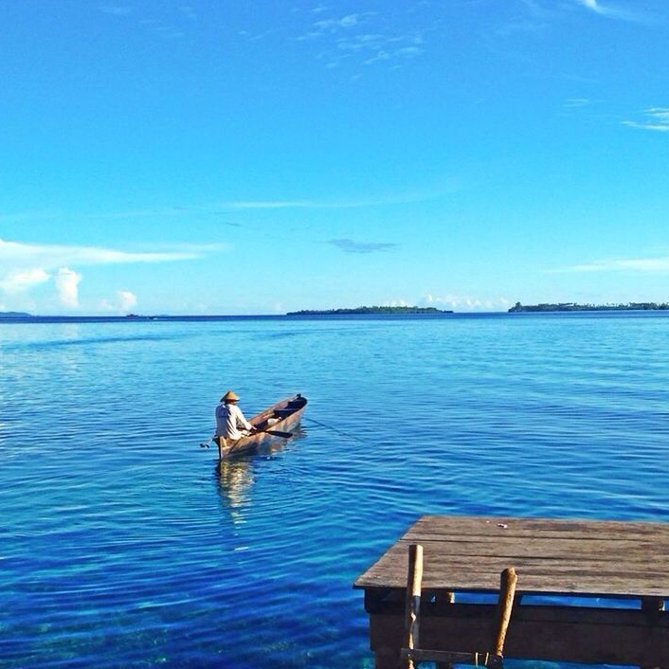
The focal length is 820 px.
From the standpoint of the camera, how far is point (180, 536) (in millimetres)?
17844

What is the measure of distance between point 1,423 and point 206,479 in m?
16.7

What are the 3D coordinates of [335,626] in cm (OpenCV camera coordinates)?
(2, 452, 1246)

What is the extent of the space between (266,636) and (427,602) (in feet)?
12.8

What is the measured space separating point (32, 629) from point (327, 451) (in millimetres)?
17212

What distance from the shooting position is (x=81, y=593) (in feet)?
45.9

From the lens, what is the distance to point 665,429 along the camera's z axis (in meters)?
31.2

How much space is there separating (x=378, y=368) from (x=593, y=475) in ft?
155

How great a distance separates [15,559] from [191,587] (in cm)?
416

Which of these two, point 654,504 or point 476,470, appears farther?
point 476,470

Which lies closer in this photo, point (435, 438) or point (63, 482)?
point (63, 482)

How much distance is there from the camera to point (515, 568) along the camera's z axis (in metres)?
8.62

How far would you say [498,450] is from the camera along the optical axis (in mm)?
27633

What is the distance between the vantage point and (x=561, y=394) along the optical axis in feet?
147

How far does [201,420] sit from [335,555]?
900 inches

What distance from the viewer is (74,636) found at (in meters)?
12.1

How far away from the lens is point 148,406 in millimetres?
43471

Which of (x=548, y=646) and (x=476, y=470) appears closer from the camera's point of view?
(x=548, y=646)

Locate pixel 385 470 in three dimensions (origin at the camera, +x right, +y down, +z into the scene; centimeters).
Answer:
(155, 416, 2485)

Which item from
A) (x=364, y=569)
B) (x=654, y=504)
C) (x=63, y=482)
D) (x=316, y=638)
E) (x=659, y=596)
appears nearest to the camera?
(x=659, y=596)

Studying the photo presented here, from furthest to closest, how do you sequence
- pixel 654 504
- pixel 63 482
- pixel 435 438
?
pixel 435 438
pixel 63 482
pixel 654 504

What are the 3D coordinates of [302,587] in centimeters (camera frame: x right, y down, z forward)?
(-56, 446, 1424)

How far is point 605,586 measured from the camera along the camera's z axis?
8018 millimetres
